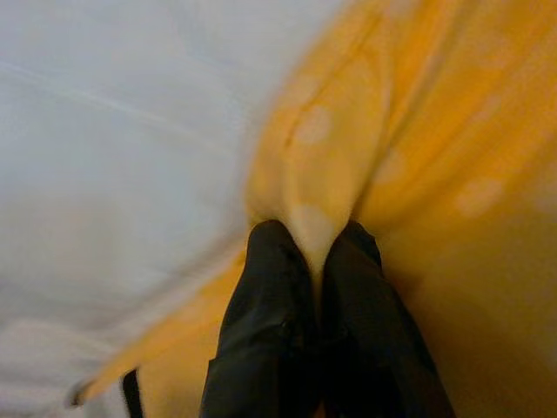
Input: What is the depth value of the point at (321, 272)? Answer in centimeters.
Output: Around 6.9 centimeters.
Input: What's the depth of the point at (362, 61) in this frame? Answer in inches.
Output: It's about 3.0 inches away.
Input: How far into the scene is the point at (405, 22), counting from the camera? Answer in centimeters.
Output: I'd estimate 7.3 centimeters.
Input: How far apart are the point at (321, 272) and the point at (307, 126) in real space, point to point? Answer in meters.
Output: About 0.031 meters.
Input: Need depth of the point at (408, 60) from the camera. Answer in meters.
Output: It's about 0.075 meters away.
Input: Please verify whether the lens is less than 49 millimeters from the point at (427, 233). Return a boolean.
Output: false
